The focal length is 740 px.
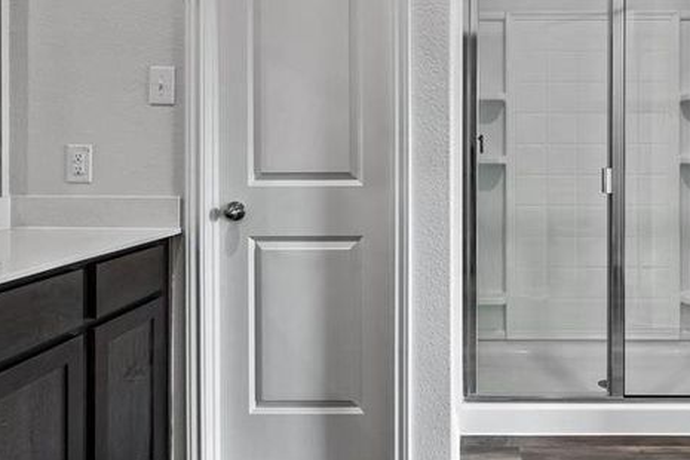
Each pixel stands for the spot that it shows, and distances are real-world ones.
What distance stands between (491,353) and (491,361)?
0.03 meters

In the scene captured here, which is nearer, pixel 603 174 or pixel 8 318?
pixel 8 318

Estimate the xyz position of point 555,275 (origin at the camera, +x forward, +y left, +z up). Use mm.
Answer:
(2888, -847, -182)

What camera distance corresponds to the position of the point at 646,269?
2.84m

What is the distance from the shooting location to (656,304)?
2847 mm

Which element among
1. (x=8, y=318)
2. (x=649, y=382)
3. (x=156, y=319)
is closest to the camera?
(x=8, y=318)

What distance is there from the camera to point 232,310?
261 centimetres

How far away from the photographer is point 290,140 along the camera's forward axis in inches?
100.0

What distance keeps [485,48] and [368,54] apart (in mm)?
610

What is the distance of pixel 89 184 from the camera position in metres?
2.53

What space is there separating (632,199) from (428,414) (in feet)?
3.91

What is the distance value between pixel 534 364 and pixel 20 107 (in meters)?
2.08

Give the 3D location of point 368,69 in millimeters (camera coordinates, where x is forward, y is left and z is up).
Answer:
(2466, -83, 545)

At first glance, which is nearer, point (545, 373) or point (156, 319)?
point (156, 319)

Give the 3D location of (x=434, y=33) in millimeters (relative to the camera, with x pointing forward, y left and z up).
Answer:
(2324, -289, 636)

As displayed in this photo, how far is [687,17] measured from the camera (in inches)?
107

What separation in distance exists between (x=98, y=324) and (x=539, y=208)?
166 centimetres

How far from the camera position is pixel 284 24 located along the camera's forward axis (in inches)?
98.3

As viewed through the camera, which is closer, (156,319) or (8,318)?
(8,318)

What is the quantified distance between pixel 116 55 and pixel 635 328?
7.09ft

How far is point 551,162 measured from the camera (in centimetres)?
284

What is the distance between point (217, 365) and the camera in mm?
2592

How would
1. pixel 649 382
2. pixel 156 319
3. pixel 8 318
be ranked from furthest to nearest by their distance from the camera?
pixel 649 382
pixel 156 319
pixel 8 318
